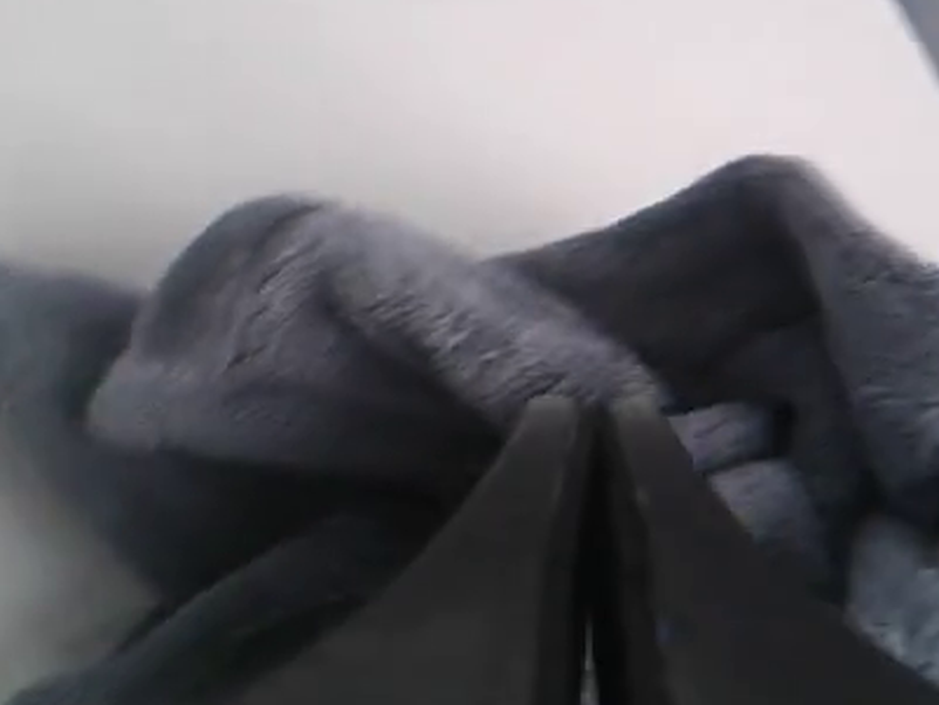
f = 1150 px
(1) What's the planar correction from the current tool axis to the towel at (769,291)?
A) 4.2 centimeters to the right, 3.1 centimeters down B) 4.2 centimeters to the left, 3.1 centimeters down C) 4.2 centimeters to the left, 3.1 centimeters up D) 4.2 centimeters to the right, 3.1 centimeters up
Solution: A)
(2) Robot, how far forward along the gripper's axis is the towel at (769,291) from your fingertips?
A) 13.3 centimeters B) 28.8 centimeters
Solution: A)
